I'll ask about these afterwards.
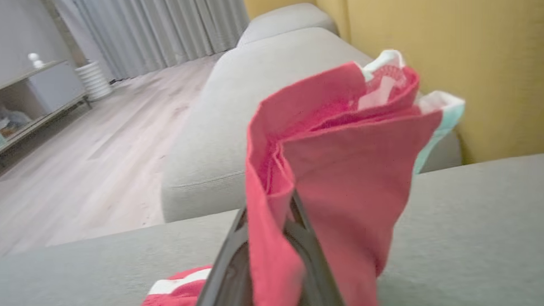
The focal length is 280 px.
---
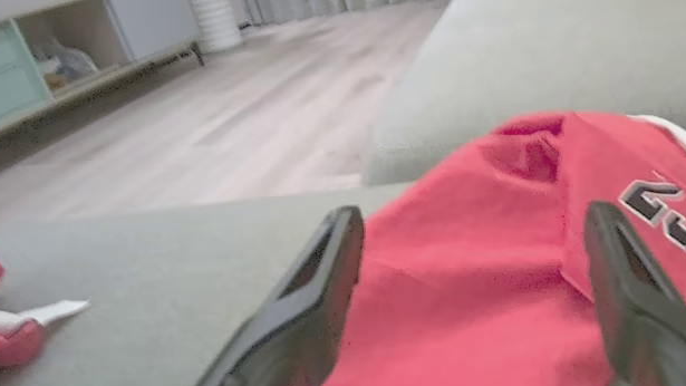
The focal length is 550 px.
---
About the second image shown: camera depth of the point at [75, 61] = 271 cm
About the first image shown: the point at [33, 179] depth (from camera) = 159 cm
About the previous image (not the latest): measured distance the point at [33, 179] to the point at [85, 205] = 73 cm
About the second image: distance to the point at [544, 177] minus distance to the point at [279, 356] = 19 cm
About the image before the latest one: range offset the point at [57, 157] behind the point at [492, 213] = 154 cm
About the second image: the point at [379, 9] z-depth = 364 cm
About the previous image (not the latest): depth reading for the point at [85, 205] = 119 cm
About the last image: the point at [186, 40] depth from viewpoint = 304 cm
